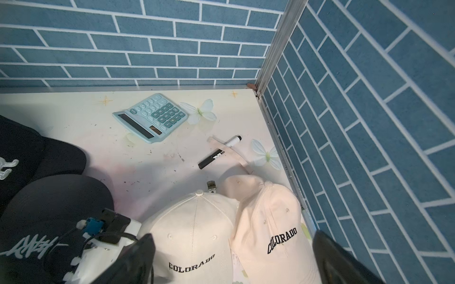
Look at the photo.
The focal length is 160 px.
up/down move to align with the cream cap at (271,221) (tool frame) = 18.6 centimetres down
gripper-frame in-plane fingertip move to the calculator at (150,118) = 21.6 centimetres left, then 3.9 centimetres down
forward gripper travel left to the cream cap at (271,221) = 16.9 centimetres
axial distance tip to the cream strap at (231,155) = 33.9 centimetres
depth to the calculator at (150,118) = 42.7 centimetres
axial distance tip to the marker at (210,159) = 31.0 centimetres
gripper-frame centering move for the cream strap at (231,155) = 0.3 centimetres right, then 13.8 centimetres down
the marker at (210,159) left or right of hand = left
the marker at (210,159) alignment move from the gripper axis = 5.6 centimetres left, then 13.4 centimetres down
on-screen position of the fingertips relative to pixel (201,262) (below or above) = above
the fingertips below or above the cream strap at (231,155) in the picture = below
